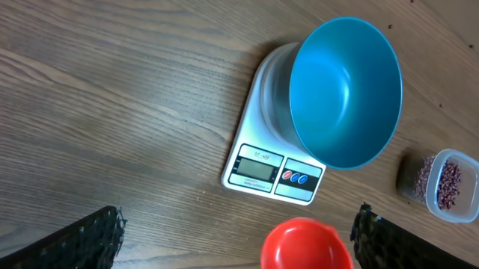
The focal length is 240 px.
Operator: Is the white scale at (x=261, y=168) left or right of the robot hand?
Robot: Right.
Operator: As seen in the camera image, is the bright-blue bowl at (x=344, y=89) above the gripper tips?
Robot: Yes.
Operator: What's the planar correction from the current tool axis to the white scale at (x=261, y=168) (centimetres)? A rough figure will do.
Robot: 3 centimetres right / 11 centimetres down.
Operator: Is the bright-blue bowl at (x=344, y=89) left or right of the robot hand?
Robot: Right.
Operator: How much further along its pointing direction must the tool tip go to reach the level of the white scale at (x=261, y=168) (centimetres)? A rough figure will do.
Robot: About 20 centimetres.
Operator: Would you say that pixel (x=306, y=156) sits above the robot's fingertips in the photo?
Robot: Yes.
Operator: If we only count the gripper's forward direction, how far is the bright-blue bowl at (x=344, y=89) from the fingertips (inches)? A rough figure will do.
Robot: About 10 inches.
